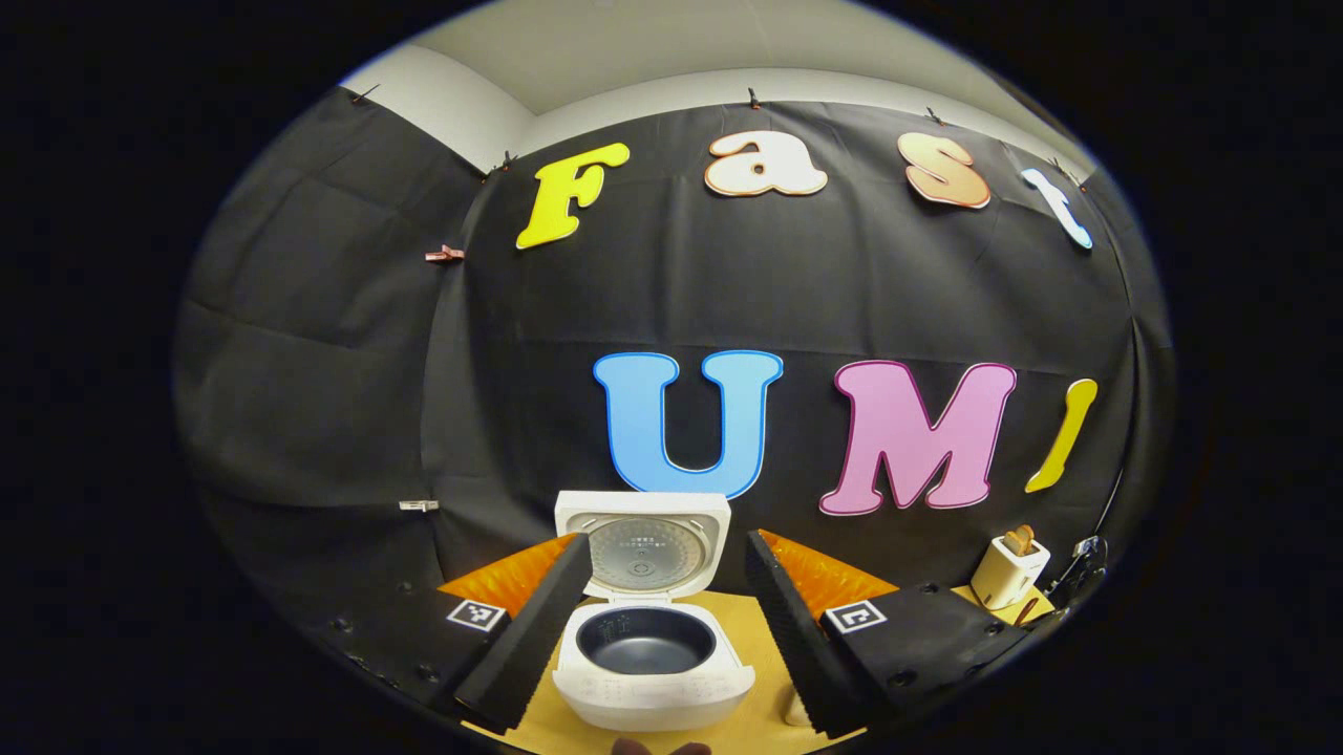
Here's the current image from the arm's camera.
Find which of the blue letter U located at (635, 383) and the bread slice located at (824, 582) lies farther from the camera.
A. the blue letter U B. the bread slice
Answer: A
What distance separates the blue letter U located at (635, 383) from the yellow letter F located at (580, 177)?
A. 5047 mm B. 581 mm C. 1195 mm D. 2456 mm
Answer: B
